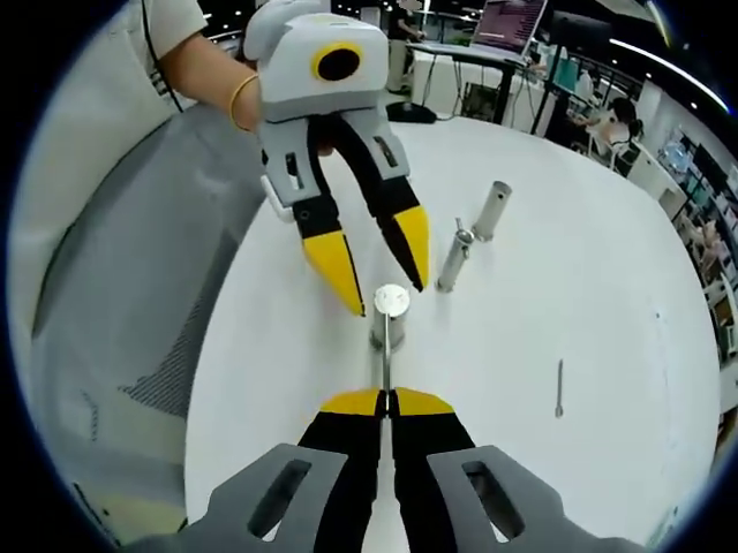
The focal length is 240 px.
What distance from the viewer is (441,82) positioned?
1364 millimetres

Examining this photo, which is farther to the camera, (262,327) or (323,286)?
(323,286)

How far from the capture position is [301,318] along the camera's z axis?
18.7 centimetres

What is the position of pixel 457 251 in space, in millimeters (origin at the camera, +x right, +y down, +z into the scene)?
(52, -20, 160)

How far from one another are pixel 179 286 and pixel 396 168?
0.253 m

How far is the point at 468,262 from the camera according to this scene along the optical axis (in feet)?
0.723

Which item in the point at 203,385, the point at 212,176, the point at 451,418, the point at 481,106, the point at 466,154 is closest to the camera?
the point at 451,418

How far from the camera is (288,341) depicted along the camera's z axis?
0.580 feet

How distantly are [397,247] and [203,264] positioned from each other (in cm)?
23.9

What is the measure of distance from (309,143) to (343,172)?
0.183 m

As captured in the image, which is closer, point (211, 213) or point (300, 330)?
point (300, 330)

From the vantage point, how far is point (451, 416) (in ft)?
0.246

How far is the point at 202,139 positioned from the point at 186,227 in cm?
10.7

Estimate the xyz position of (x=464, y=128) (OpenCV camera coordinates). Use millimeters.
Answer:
(166, -306, 398)

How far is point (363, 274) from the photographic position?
0.691ft

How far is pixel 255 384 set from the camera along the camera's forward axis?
0.513 feet

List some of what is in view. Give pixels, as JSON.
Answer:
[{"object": "cotter pin", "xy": [383, 347]}]

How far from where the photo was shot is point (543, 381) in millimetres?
158
